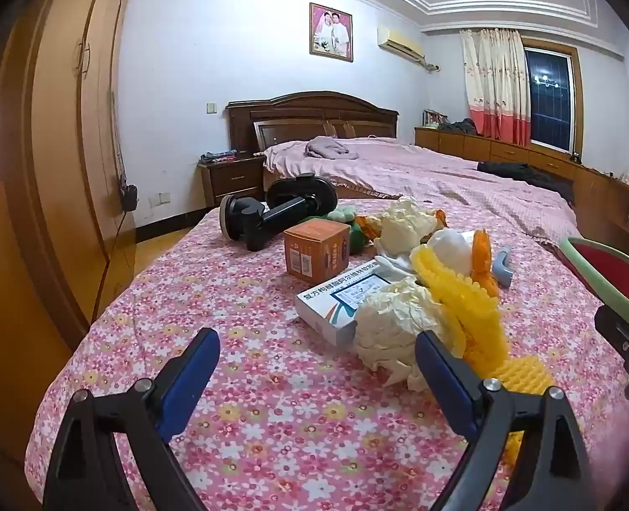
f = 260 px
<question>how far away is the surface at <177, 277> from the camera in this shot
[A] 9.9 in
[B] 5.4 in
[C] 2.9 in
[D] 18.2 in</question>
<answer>A</answer>
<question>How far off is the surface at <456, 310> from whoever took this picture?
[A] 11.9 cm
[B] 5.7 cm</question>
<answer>A</answer>
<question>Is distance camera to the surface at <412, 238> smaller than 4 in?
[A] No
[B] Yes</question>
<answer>A</answer>
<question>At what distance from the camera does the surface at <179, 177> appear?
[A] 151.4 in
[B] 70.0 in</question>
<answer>B</answer>
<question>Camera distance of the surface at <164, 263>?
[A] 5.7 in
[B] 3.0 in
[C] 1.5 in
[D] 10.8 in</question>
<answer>D</answer>
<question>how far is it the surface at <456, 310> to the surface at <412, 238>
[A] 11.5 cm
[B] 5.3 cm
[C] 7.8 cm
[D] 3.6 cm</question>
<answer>A</answer>
